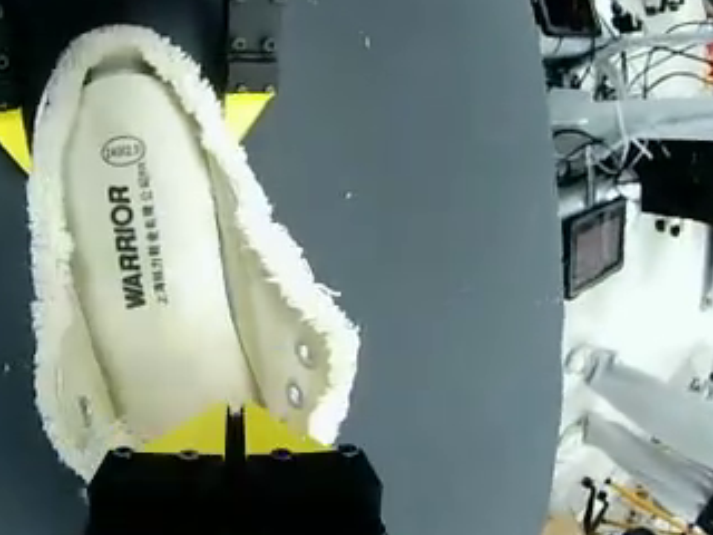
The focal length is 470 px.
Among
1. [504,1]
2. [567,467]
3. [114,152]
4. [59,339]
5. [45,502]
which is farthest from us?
[567,467]

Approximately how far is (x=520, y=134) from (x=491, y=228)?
0.065 metres

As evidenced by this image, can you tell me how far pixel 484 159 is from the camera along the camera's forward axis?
10.93 inches

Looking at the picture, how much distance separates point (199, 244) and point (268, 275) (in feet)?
0.181

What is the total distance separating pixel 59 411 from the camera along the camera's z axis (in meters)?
0.099

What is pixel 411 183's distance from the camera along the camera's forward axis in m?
0.254

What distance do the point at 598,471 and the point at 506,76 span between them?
98.34 inches

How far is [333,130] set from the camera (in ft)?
0.744

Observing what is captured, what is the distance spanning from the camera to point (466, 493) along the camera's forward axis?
0.340m

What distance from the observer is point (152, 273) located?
7.00 inches

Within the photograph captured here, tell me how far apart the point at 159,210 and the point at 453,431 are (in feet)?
0.802

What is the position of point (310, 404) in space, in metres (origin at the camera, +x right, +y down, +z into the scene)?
(-0.012, 0.041, 0.138)

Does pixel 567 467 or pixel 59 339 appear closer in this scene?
pixel 59 339

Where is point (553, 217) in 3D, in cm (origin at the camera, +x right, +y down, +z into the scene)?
(14.5, -3.3, 32.0)

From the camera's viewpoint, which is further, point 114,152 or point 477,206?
point 477,206

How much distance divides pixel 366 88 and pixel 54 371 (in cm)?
19.5

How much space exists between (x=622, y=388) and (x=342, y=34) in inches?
73.41

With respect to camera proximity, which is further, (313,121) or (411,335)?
(411,335)

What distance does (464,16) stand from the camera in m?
0.255

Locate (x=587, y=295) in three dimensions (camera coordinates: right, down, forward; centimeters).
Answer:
(86.7, 11.2, 160.4)

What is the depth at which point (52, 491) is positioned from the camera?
0.630 ft

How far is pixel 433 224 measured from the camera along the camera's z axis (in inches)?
10.48

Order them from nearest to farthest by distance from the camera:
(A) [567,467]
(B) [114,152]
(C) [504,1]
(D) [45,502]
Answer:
(B) [114,152] < (D) [45,502] < (C) [504,1] < (A) [567,467]
